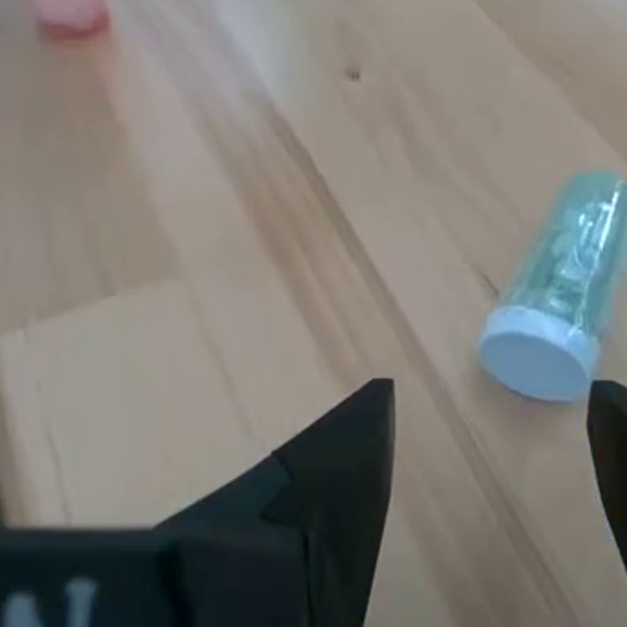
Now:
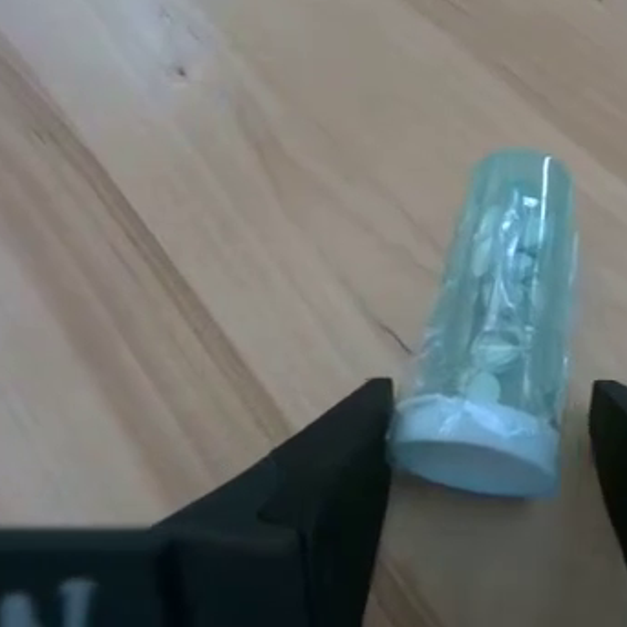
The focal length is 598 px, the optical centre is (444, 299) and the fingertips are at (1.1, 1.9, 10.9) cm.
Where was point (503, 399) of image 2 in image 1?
[564, 316]
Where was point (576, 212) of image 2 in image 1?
out of view
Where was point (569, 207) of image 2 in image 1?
out of view
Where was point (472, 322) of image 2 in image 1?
[546, 280]
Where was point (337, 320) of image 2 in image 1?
[448, 262]
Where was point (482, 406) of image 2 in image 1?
[548, 317]
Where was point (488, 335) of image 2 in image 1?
[558, 288]
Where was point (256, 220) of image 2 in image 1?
[399, 188]
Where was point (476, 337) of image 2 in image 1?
[548, 287]
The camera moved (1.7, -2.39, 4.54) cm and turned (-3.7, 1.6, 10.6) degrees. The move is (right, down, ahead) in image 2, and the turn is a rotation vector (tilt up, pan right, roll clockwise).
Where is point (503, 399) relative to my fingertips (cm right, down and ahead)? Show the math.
In image 1: (564, 316)
Lens distortion: small
Without the rotation = (564, 316) rotated by (3.7, -1.6, -10.6) degrees = (544, 257)
Disparity in y = 257 - 399 = -142 px
Pixels from centre = 257 - 299 = -42 px
Depth = (focal length * move down - pixels from centre * move ahead) / disparity = (598 * (-2.39) - (-42) * 4.54) / (-142) = (-1429.22 - (-190.68)) / (-142) = -1238.54 / (-142) = 8.7 cm
Right of the camera = (x - centre x) * depth / focal length = (503 - 444) * 8.7 / 598 = 0.9 cm
Down from the camera = (y - centre y) * depth / focal length = (399 - 299) * 8.7 / 598 = 1.5 cm
From the fingertips = (right, down, depth) - fingertips = (0.9, 1.5, 8.7) - (1.1, 1.9, 10.9) = (-0.2, -0.4, -2.2) cm
Between the fingers? maybe
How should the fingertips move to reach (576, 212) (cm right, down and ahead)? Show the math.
In image 1: out of view, so can't triangulate
Depth by eye ≈ 13.8 cm
Right of the camera = (x - centre x) * depth / focal length = (576 - 444) * 13.8 / 598 = 3.0 cm
Down from the camera = (y - centre y) * depth / focal length = (212 - 299) * 13.8 / 598 = -2.0 cm
From the fingertips = (right, down, depth) - fingertips = (3.0, -2.0, 13.8) - (1.1, 1.9, 10.9) = (1.9, -3.9, 2.9) cm
Between the fingers? no
